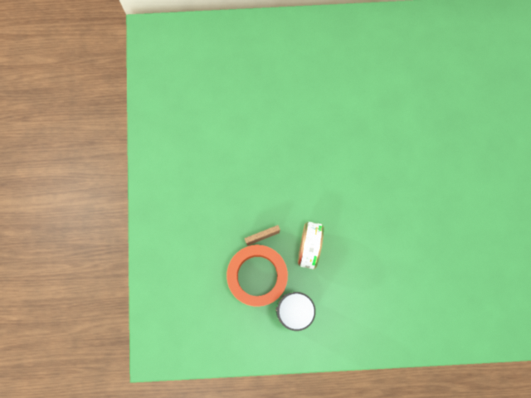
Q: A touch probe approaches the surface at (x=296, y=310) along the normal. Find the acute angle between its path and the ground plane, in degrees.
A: About 90°
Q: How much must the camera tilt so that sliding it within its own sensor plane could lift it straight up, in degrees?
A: About 80°
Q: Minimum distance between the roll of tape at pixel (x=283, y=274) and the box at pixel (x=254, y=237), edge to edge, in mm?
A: About 6 mm
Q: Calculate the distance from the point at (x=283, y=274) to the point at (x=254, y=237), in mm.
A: About 86 mm
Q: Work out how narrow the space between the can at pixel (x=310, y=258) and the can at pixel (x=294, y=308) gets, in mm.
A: About 48 mm
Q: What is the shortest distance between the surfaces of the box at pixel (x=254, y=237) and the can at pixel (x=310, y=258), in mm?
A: About 44 mm
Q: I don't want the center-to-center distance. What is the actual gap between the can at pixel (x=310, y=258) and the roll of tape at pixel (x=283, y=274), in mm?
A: About 22 mm
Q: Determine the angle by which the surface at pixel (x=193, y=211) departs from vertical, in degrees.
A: About 90°
